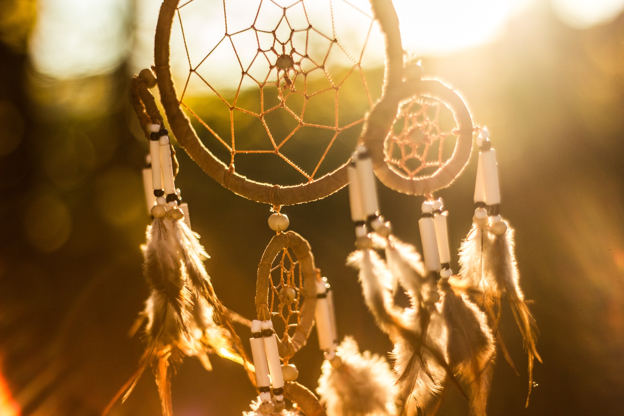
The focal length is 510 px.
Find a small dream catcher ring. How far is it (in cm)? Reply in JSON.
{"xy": [287, 290], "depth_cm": 26.7}
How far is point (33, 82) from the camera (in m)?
0.384
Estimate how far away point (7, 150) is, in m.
0.367
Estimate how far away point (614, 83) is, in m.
0.373
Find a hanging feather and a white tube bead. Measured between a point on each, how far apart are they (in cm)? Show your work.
Hanging feather: pixel (496, 282), depth ≈ 22.0 cm
White tube bead: pixel (323, 319), depth ≈ 25.9 cm
Difference across the image ≈ 7.8 cm
Depth difference = 25.9 - 22.0 = 3.9 cm
Distance = √(difference across the image² + depth difference²) = √(7.8² + 3.9²) = 8.7 cm
